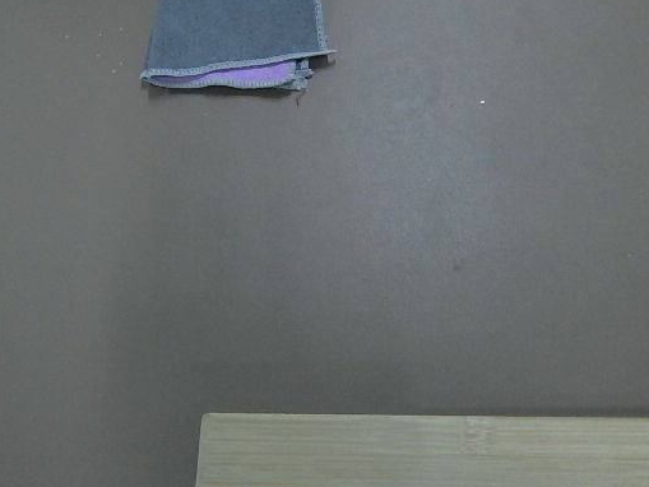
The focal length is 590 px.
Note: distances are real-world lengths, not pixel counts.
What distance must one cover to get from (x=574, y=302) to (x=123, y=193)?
0.292m

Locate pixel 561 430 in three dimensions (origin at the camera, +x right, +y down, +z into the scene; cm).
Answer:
(11.9, 9.4, 30.3)

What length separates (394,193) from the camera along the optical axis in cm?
38.3

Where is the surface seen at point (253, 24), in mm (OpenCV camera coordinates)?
(-53, -162, 435)

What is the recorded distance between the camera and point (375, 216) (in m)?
0.376

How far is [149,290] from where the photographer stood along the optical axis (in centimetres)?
36.3

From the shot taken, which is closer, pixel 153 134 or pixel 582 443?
pixel 582 443

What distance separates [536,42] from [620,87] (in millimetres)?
64

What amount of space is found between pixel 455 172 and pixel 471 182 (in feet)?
0.039

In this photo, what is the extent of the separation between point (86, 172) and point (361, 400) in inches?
9.49

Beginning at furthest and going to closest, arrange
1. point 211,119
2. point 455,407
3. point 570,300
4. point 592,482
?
point 211,119, point 570,300, point 455,407, point 592,482

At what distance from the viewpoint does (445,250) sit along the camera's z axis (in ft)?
1.197

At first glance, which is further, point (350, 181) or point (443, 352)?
point (350, 181)

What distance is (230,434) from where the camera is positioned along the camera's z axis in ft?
1.018

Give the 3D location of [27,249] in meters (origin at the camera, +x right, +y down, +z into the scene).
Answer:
(-0.196, 0.004, 0.379)

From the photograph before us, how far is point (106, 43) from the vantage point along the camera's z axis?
17.60 inches

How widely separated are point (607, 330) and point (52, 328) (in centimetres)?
32.7

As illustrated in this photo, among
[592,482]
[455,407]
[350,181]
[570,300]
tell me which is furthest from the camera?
[350,181]

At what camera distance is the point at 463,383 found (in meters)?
0.331

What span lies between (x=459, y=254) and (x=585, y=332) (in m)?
0.082

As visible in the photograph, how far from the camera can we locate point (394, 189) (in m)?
0.384

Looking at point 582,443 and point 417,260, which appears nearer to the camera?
point 582,443

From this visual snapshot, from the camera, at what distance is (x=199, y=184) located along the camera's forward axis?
0.392 meters
